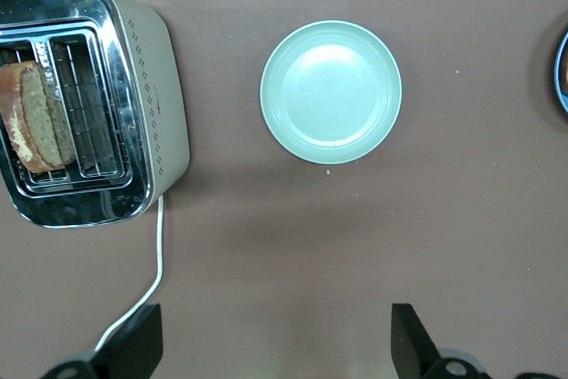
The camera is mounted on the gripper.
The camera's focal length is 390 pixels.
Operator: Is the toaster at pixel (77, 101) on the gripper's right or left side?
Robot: left
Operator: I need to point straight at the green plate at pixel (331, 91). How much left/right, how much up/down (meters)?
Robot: right by 0.05 meters, then up by 0.13 meters
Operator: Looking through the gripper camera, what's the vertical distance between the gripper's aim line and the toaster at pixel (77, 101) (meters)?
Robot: up by 0.11 meters
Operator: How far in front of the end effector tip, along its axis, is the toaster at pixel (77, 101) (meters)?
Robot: approx. 0.25 meters
